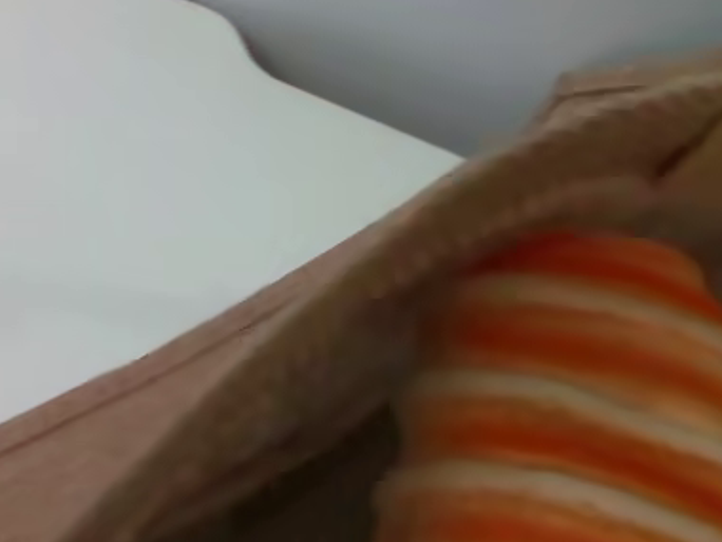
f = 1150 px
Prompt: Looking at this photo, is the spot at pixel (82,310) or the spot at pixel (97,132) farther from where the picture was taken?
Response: the spot at pixel (97,132)

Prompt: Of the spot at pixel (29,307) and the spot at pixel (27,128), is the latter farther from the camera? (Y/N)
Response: Y

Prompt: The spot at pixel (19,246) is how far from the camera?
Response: 41.6 centimeters

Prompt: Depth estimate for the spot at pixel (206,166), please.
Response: 43.8 centimeters

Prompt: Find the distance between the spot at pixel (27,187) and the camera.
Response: 43.7 centimeters

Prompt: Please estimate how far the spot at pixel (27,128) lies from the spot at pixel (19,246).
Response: 6.6 centimeters

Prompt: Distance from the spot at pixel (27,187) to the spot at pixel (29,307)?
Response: 6.2 centimeters

